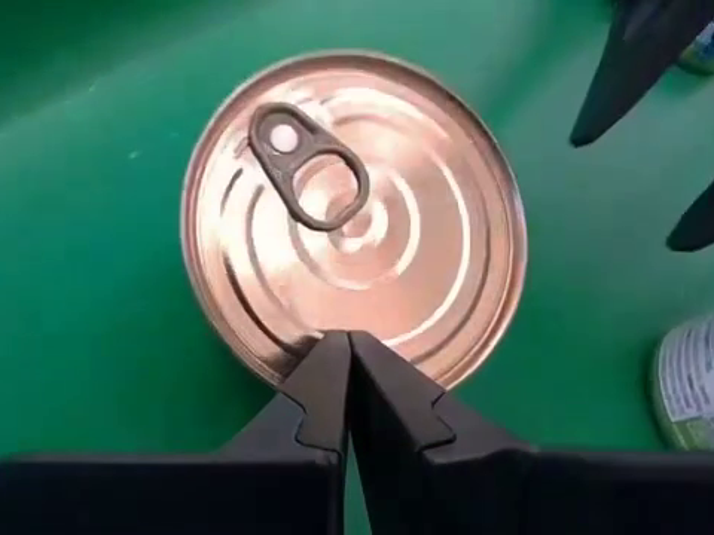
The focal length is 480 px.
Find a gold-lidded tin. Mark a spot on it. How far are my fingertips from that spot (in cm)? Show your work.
Where the fingertips would meet: at (351, 356), depth ≈ 11.0 cm
Gold-lidded tin: at (411, 275), depth ≈ 11.3 cm
Forward = object depth − fingertip depth = 11.3 − 11.0 = 0.3 cm
Right of the fingertips ≈ 1.4 cm
Down from the fingertips ≈ -1.8 cm
Straight-line distance = √(forward² + right² + down²) = √(0.3² + 1.4² + (-1.8)²) = 2.3 cm
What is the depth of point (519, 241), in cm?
11.7
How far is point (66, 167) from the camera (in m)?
0.151
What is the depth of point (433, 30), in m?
0.243
